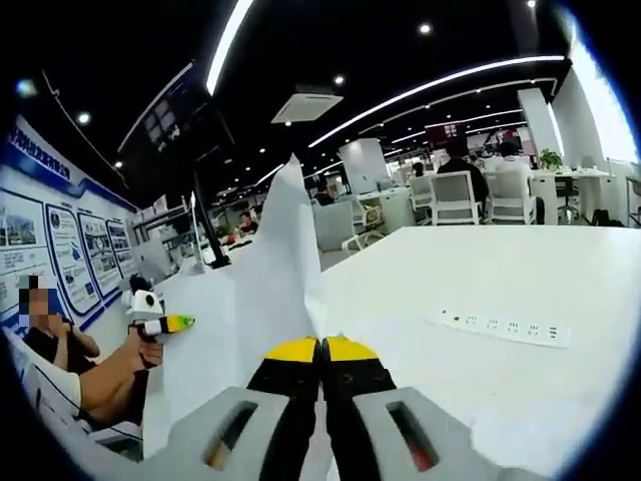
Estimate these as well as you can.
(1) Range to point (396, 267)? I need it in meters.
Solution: 0.614
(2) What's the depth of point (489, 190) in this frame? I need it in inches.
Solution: 62.1
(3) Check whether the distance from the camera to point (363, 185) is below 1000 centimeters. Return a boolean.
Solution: true
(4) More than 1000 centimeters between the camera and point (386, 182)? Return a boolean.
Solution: false
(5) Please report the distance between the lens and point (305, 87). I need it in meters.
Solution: 2.378
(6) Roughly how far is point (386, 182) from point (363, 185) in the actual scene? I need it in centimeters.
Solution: 128.7
